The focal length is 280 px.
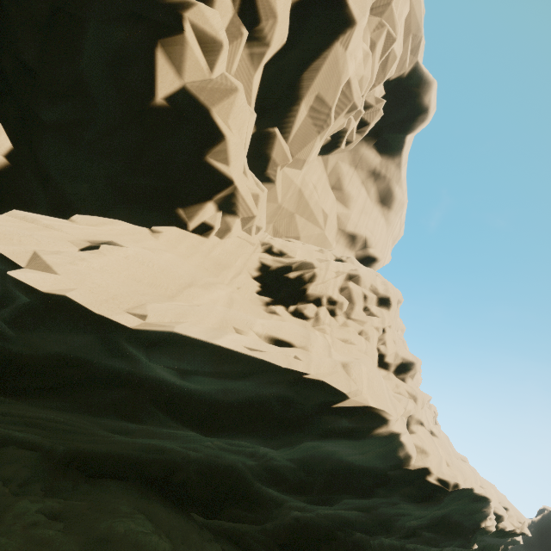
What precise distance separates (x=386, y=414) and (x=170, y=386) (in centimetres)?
414

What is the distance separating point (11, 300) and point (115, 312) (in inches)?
73.7

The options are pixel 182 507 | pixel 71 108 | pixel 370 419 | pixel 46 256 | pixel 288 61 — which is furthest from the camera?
pixel 288 61

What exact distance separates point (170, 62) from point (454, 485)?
1539 centimetres

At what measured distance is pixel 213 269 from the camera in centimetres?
872

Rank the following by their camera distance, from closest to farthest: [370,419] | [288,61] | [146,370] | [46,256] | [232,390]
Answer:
[46,256]
[146,370]
[232,390]
[370,419]
[288,61]

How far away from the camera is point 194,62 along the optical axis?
8.33 meters

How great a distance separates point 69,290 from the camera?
318 cm

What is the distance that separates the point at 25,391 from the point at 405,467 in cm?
975

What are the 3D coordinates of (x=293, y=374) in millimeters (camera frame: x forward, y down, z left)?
(4797, 1731, -307)

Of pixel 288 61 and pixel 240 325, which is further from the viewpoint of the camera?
pixel 288 61

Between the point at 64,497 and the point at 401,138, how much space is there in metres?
29.5

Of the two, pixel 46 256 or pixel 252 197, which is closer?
pixel 46 256

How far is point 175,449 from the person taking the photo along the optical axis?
36.1 feet

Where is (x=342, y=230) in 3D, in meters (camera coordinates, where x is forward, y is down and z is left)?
(21.33, -3.50, -5.17)

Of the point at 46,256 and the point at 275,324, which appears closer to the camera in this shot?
the point at 46,256

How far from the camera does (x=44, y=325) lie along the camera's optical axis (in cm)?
334

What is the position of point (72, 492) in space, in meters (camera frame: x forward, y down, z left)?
(9.61, 7.55, 7.07)

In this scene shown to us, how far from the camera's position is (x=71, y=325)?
11.0 ft

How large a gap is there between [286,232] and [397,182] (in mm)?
13515

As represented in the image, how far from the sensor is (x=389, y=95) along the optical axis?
67.7 ft

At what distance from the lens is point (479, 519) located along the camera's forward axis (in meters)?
11.6

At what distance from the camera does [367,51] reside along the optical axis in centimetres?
1527
